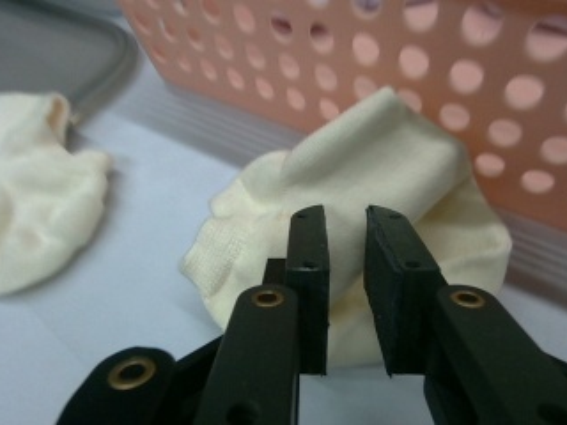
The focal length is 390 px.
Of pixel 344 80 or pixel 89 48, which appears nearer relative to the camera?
pixel 344 80

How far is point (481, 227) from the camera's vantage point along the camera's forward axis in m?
0.110

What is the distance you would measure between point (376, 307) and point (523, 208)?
76 mm

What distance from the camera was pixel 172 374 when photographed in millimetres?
58

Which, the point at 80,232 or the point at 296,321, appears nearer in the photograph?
the point at 296,321

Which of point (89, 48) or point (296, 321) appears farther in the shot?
point (89, 48)

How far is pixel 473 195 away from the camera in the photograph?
0.110m

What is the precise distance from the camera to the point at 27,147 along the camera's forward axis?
17.1 cm

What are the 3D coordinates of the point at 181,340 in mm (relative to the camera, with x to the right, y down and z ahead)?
(-33, 42, 127)

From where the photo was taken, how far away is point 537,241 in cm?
12.6

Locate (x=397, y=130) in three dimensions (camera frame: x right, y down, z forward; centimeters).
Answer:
(3.1, -2.2, 10.1)

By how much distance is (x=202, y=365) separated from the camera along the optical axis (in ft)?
0.214

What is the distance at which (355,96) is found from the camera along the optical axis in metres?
0.130

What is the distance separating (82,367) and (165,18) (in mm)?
131

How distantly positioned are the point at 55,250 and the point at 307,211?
0.106 meters

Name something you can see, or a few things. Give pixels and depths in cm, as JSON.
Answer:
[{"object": "crumpled cream sock", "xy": [364, 186], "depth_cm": 10.4}]

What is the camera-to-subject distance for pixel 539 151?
0.343 ft

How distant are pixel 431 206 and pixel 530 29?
4.9cm
